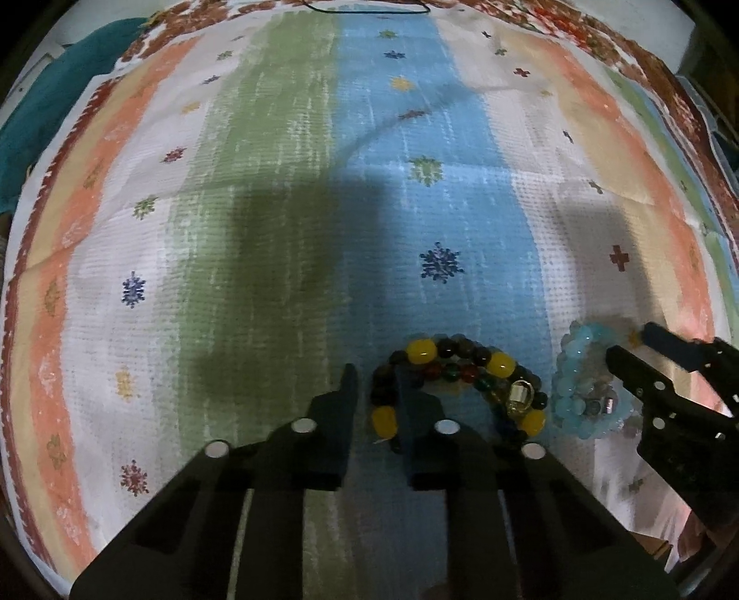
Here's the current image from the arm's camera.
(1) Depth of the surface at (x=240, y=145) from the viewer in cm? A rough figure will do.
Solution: 16 cm
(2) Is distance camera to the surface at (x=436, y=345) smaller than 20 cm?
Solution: Yes
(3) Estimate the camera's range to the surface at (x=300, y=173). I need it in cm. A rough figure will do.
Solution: 15 cm
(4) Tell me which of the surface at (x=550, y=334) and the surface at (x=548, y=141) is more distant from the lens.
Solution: The surface at (x=548, y=141)
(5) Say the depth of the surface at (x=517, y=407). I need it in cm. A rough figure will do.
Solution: 12 cm
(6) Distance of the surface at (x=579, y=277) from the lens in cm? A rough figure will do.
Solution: 14 cm
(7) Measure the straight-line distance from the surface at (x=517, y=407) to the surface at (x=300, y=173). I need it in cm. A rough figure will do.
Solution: 17 cm
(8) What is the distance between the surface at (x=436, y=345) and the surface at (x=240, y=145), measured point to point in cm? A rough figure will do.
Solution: 18 cm
